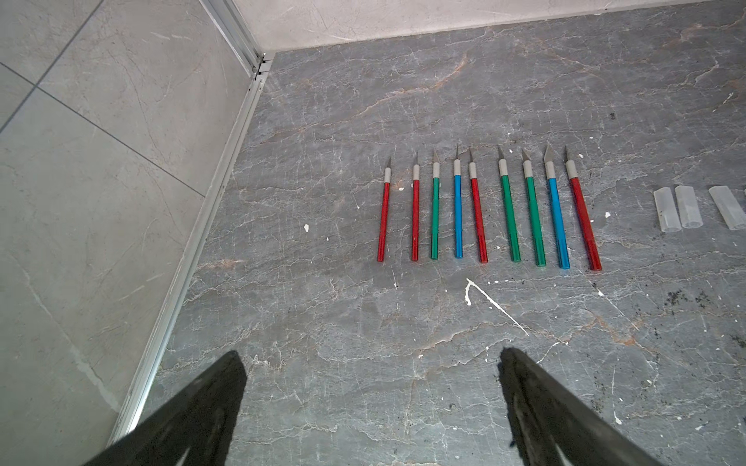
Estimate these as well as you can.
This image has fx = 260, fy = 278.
Q1. Estimate the left/right move needed to align the gripper with the carving knives located at (479, 217). Measure in centimetres. Tell me briefly.
A1. Best guess: 11.7 centimeters right.

Q2. With 10 centimeters more along my pointing direction, would I still be short of the carving knives located at (479, 217)?
A2. yes

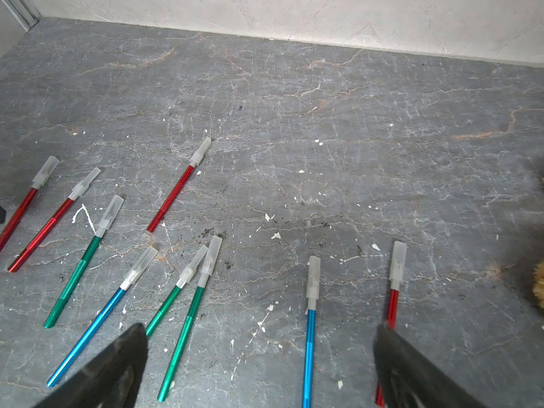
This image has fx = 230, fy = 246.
Q3. Estimate the left/right move needed to align the gripper with the blue knife located at (308, 353). Measure in centimetres. Tell me briefly.
A3. Best guess: 4.1 centimeters right.

Q4. With 9 centimeters more along my pointing direction, would I still be short of the blue knife located at (308, 353)?
A4. no

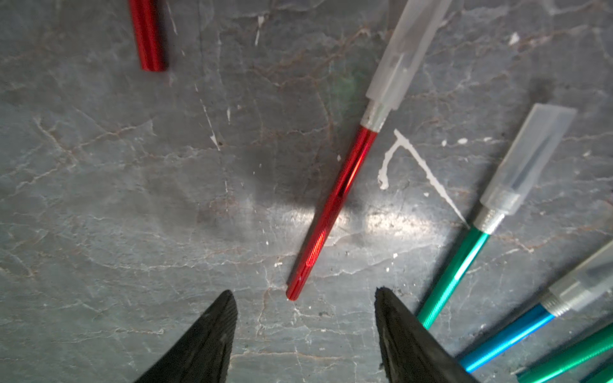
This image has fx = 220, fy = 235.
Q5. Estimate the left/right move needed to align the gripper with the red knife located at (331, 212). Measure in centimetres. Tell me briefly.
A5. Best guess: 1.1 centimeters right.

Q6. With 3.3 centimeters more along my pointing direction, would I still be short of the red knife located at (331, 212)?
A6. no

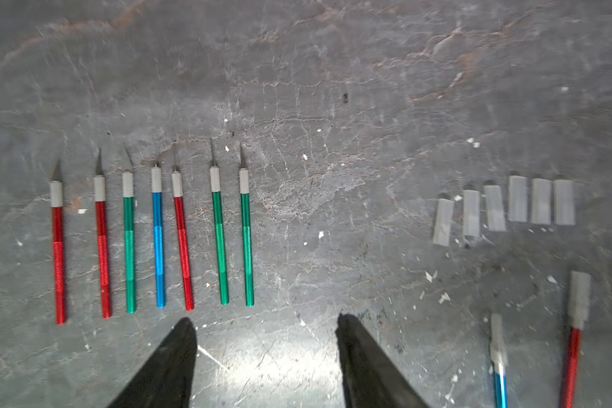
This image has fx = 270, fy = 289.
Q7. Estimate the left/right move needed to align the gripper with the blue knife located at (499, 375). Measure in centimetres. Tell me briefly.
A7. Best guess: 21.9 centimeters right.

Q8. With 6 centimeters more along my pointing direction, would I still be short of the red knife located at (571, 369)?
A8. yes

